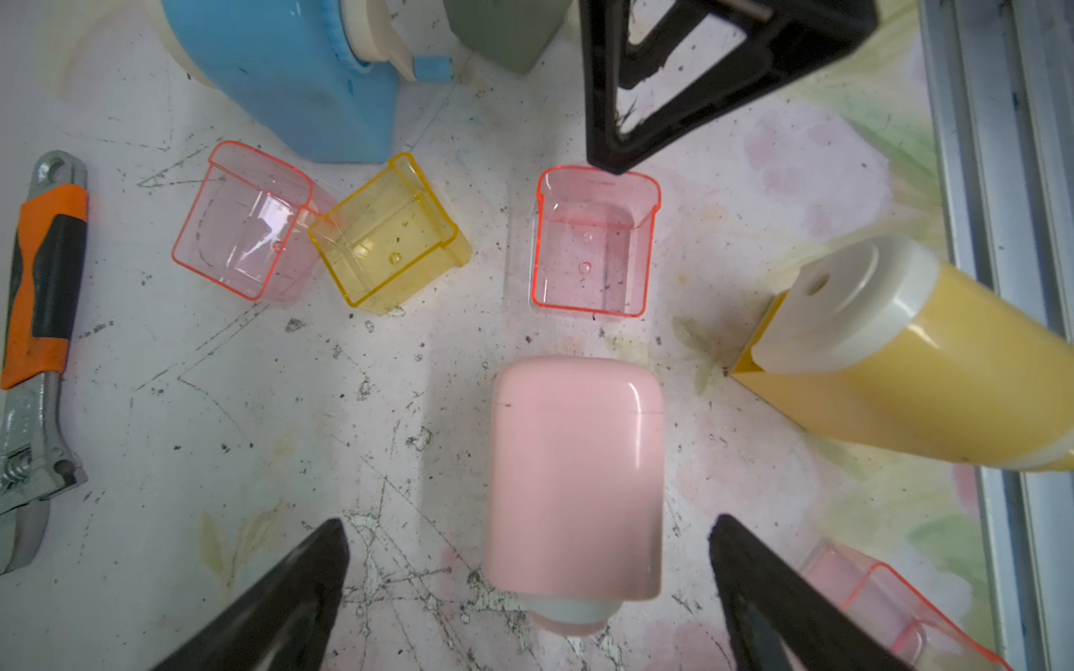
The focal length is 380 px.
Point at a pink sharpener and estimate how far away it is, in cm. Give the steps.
Location: (576, 515)
Edge pixels: (490, 493), (662, 499)
Span in pixels = sqrt((662 - 490)^2 + (499 - 493)^2) = 172 px
Actual span ≈ 5.0 cm
Distance from the camera = focal length * actual span / span in pixels = 380 * 5.0 / 172 = 11.0 cm
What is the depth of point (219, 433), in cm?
19.4
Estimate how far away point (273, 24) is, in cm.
13.4
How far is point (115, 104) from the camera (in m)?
0.22
